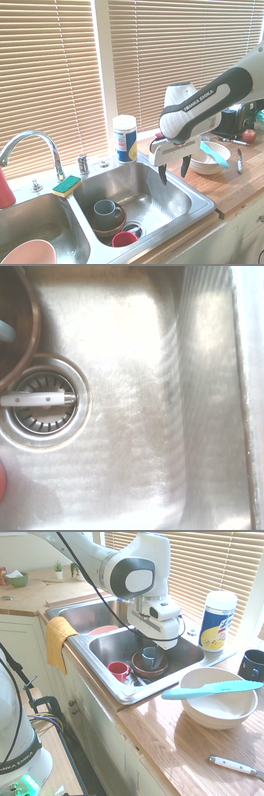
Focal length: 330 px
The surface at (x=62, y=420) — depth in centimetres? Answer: 40.5 centimeters
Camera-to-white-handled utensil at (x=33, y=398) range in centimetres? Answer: 39.1 centimeters
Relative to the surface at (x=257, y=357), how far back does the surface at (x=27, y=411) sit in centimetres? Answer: 19.8 centimeters
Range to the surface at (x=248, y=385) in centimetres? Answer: 20.8 centimeters
